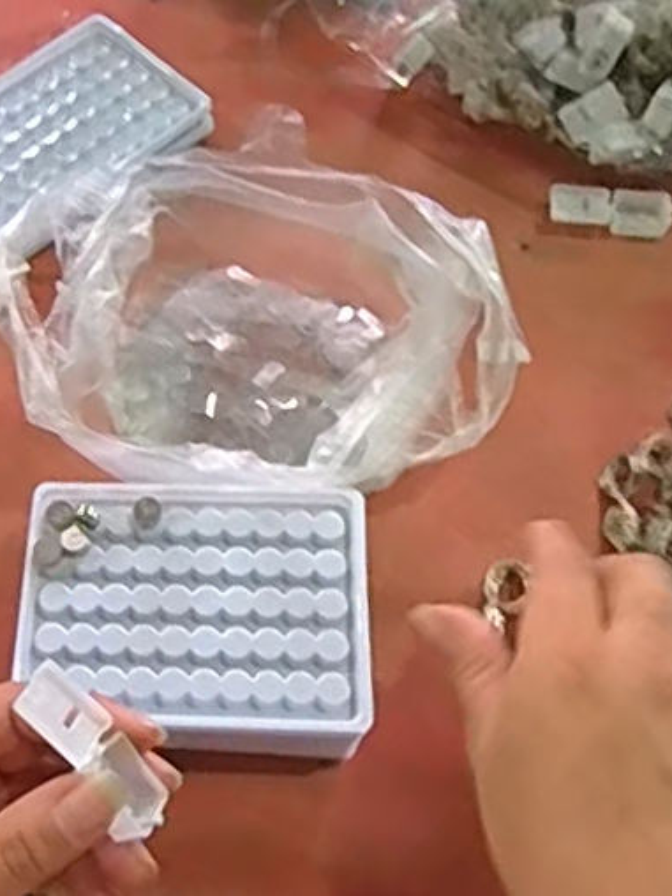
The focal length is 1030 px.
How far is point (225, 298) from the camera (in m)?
0.408
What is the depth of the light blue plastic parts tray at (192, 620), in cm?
40.1
